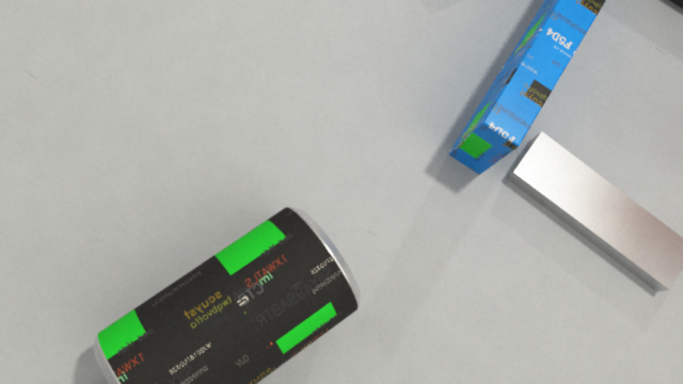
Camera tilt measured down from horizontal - 75°
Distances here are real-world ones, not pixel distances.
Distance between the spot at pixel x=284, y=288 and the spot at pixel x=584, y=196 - 20.0 cm
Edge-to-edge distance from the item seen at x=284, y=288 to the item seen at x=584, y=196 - 12.4 cm
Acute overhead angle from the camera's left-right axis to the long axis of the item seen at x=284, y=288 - 36°
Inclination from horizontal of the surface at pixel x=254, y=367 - 51°
